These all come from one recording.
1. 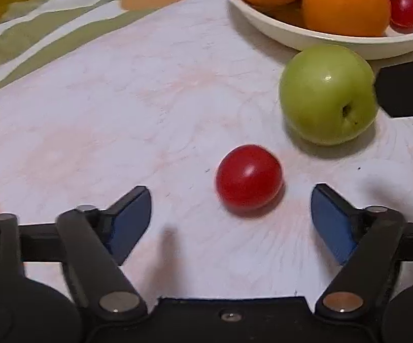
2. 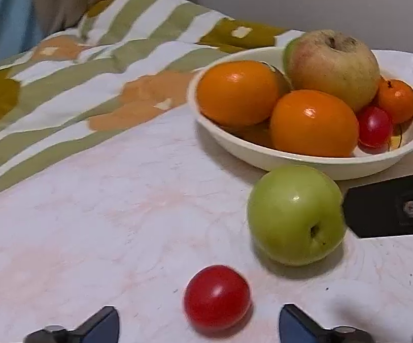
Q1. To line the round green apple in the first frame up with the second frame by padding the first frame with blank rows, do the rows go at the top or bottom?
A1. top

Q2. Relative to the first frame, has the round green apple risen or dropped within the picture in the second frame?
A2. dropped

